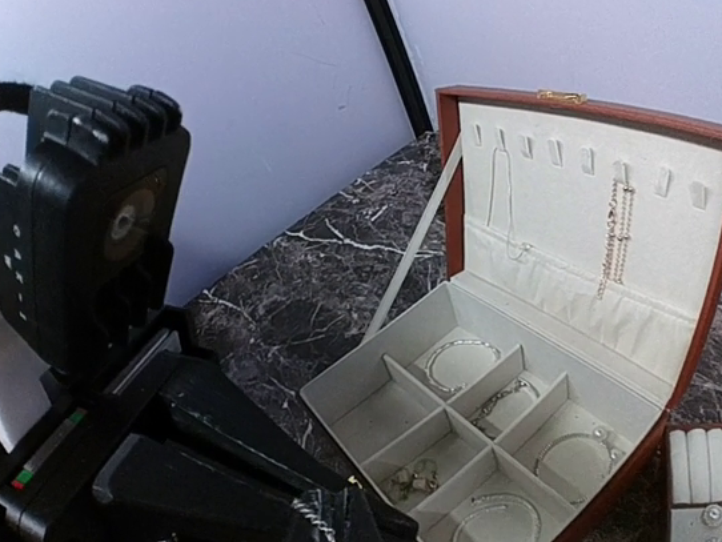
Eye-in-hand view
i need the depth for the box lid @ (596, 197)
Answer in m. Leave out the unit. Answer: 0.267
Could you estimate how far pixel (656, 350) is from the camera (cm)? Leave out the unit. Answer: 25.6
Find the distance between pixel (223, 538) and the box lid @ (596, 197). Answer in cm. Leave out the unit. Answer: 27.7
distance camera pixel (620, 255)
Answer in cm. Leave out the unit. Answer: 26.5
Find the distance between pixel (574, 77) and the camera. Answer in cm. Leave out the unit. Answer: 56.4
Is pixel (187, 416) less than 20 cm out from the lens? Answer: Yes.
